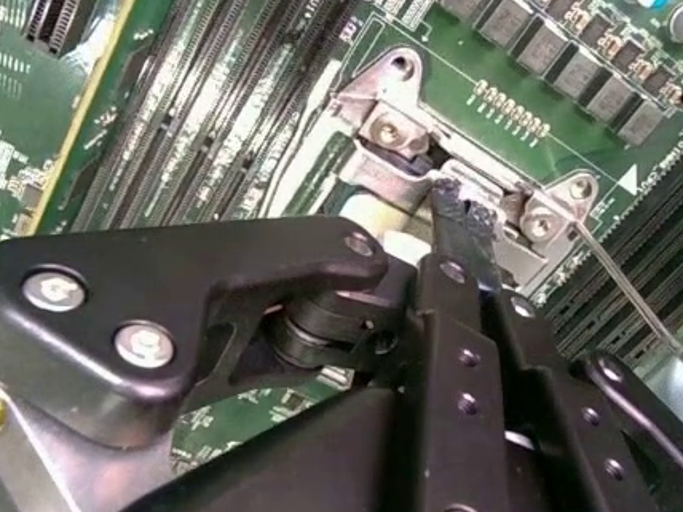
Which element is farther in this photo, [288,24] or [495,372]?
[288,24]

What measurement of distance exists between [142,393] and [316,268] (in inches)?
1.57

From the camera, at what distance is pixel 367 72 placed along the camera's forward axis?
0.146 m

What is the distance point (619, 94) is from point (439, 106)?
1.63 inches

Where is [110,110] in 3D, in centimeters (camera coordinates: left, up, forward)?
(4.8, 3.0, 13.8)

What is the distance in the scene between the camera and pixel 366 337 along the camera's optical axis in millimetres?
113

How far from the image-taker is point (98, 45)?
147 millimetres

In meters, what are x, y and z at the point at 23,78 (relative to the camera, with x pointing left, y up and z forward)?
(0.072, 0.040, 0.152)

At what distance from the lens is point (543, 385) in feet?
0.316

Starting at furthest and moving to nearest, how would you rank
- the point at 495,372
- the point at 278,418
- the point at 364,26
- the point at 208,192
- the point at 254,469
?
1. the point at 278,418
2. the point at 208,192
3. the point at 364,26
4. the point at 495,372
5. the point at 254,469

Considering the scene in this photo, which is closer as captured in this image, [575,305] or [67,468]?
[67,468]

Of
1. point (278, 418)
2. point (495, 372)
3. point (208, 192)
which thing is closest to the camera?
point (495, 372)

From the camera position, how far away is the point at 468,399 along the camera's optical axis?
0.270 ft

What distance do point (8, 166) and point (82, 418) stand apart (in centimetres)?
11.6

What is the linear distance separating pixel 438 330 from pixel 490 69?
0.077 metres

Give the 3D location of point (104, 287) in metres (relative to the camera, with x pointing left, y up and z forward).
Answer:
(0.027, -0.004, 0.076)

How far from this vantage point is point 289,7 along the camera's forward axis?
140mm

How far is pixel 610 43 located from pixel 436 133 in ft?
0.146

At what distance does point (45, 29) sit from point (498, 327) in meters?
0.109

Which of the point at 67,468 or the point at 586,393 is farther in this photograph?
the point at 586,393

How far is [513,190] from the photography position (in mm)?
153

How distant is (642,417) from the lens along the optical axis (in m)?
0.102

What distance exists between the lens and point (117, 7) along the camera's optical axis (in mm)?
142
